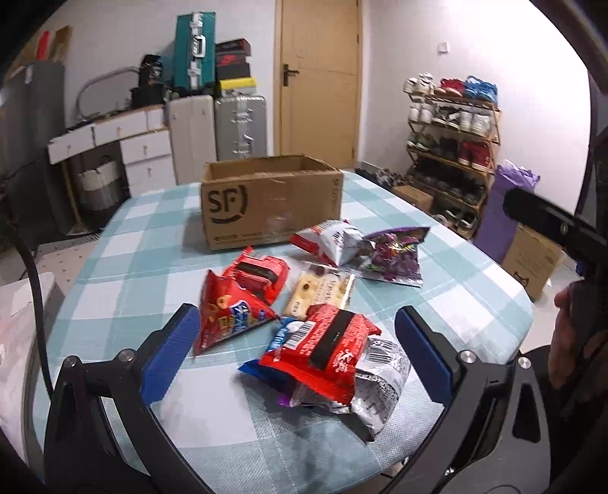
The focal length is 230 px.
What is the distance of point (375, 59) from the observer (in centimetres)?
210.3

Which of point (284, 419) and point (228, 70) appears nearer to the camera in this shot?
point (284, 419)

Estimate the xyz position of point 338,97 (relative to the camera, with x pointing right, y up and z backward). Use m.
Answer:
(0.463, 1.630, -2.310)

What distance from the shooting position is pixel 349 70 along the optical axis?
2.163 m

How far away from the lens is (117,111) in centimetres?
127.5

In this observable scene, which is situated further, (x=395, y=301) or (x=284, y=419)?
(x=395, y=301)

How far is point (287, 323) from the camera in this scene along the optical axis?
231mm

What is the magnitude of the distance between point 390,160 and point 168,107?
2.292 m

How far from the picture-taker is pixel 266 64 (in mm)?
1830

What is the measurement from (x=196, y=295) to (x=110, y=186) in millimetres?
1829

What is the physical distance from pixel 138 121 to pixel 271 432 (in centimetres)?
188.7

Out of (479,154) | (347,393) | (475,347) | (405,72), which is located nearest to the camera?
(347,393)

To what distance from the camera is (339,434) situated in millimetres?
150

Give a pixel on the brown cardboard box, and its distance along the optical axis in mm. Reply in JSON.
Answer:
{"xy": [272, 205], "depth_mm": 362}

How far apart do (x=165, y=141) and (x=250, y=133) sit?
0.655 metres

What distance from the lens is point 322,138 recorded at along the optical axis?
8.244 ft

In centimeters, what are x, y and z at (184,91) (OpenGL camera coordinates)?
(-86.3, 111.7, -135.8)

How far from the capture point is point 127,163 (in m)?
1.361
